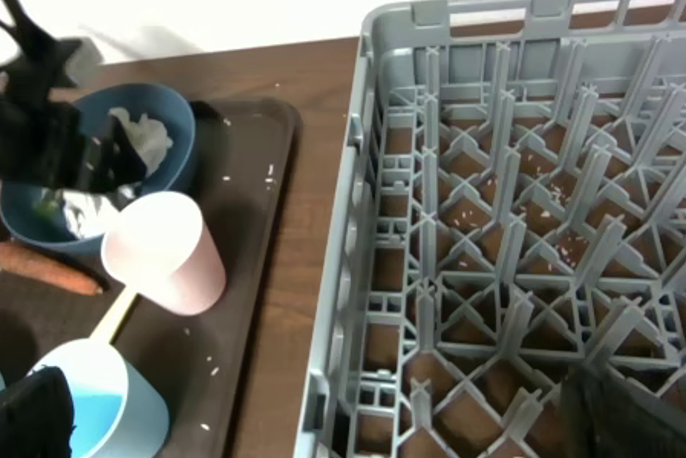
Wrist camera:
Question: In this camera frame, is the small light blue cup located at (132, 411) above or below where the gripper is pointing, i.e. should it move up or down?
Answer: Down.

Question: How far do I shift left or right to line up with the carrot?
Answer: Left 268 mm.

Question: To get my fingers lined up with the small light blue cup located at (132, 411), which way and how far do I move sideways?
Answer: Left 106 mm.

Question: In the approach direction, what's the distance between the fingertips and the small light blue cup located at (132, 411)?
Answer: About 152 mm.

